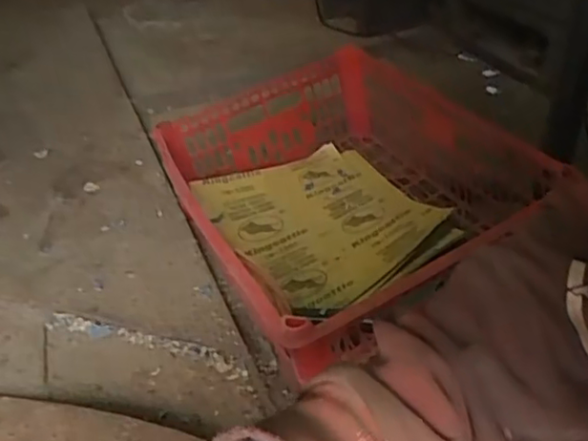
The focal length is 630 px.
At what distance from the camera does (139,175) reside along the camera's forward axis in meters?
0.92

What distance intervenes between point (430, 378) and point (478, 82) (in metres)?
1.20

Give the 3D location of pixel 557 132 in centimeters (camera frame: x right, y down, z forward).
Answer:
(27.7, -9.3, 64.8)

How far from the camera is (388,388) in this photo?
0.29 meters

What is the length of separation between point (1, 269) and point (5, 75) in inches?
23.97

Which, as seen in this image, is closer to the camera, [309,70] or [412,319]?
[412,319]

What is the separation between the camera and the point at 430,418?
0.913 ft

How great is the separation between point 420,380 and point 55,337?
50.0 centimetres

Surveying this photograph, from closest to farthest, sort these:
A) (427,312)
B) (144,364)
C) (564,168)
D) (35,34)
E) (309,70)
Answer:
1. (427,312)
2. (564,168)
3. (144,364)
4. (309,70)
5. (35,34)

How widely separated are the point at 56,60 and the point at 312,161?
72.2 cm

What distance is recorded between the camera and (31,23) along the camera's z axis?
1356 mm

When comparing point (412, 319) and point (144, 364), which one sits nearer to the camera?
point (412, 319)

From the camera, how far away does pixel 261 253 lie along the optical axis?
0.77m

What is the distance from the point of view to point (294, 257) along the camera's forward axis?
2.496ft

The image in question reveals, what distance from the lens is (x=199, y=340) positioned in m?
0.67

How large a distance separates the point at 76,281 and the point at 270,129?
1.048 feet

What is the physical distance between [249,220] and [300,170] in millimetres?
117

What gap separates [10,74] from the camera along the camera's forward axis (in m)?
1.21

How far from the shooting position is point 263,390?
0.62 meters

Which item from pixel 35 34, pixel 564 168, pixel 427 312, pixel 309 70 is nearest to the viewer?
pixel 427 312

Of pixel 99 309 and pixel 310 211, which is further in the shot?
pixel 310 211

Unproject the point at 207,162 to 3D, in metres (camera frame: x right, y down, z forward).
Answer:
(-0.113, -0.076, 0.828)

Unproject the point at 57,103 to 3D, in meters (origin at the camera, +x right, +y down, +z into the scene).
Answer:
(-0.407, -0.202, 1.101)
